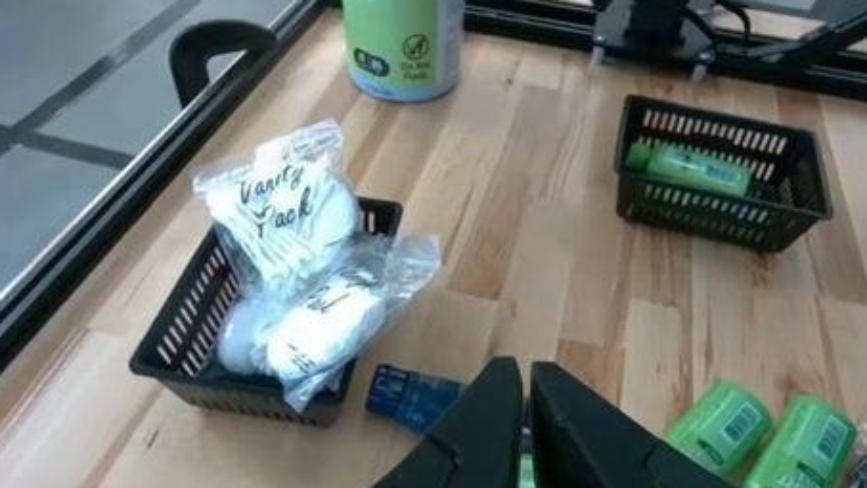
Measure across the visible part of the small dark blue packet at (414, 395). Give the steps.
True span ≈ 3.1 cm
Endpoints: (407, 427), (420, 373)
Span in the image = √((420 - 407)² + (427 - 373)²) = 56 px
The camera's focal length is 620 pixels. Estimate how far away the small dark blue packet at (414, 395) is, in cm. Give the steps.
Depth = focal length × true span / span in the image = 620 × 3.1 / 56 = 34.3 cm
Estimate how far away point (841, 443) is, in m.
0.347
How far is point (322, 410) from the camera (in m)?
0.328
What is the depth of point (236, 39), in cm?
58.3
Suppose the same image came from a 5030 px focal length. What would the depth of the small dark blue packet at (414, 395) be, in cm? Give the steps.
Depth = focal length × true span / span in the image = 5030 × 3.1 / 56 = 278.4 cm
